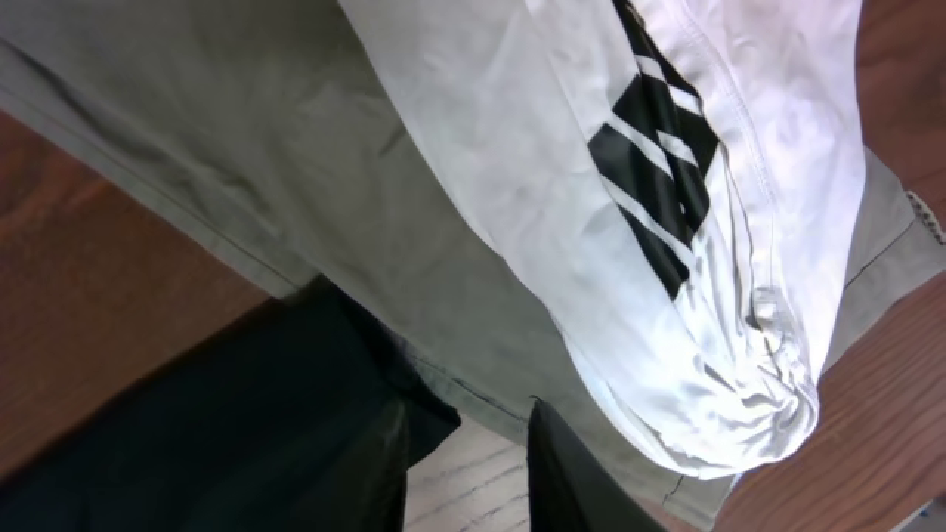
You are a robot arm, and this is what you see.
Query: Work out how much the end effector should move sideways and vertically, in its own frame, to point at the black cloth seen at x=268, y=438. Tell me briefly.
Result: It's 10.5 centimeters to the left and 11.4 centimeters down.
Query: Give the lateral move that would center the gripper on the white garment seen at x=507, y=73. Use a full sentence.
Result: The TCP must translate sideways to align with the white garment, by 1.7 centimeters to the right.
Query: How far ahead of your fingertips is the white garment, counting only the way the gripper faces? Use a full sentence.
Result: The remaining forward travel before the fingers are even with the white garment is 16.8 centimeters.
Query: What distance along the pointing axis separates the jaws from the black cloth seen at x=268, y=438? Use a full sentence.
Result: In the pointing direction, the distance still to close between the jaws and the black cloth seen at x=268, y=438 is 11.5 centimeters.
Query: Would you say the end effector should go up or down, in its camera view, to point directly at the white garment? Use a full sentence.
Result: In the wrist camera frame, the gripper points at the white garment by going up.
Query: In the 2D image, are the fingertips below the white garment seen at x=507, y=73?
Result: Yes.
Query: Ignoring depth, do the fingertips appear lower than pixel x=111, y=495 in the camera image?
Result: No.
